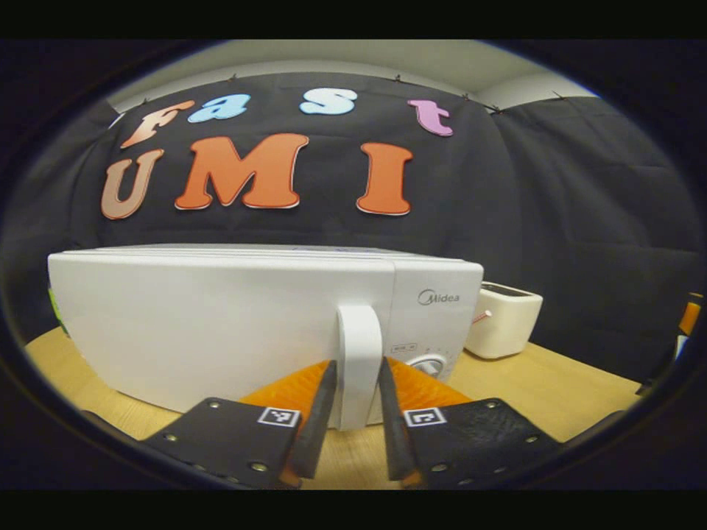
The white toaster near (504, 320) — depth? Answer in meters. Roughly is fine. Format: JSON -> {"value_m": 0.29}
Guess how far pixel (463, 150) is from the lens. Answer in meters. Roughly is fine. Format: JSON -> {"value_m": 0.57}
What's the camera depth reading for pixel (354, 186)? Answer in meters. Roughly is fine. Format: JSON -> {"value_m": 0.52}
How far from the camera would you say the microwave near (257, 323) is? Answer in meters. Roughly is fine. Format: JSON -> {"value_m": 0.12}
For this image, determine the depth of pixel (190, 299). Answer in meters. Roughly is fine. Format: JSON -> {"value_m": 0.11}
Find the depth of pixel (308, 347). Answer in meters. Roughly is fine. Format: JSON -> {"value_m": 0.14}
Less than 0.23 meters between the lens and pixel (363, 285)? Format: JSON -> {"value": true}
